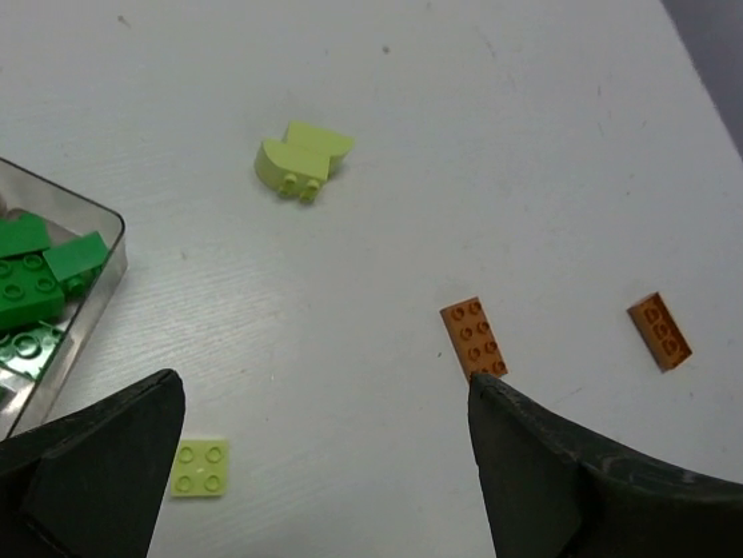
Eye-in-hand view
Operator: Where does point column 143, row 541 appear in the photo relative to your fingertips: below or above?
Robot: below
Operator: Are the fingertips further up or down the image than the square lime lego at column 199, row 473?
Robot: up
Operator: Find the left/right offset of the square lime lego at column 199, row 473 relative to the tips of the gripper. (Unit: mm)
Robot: left 77 mm
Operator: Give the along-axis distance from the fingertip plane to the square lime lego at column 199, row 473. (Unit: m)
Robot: around 0.042 m
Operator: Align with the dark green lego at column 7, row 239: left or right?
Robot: left
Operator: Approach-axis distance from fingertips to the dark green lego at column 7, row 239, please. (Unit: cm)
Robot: around 13.0 cm
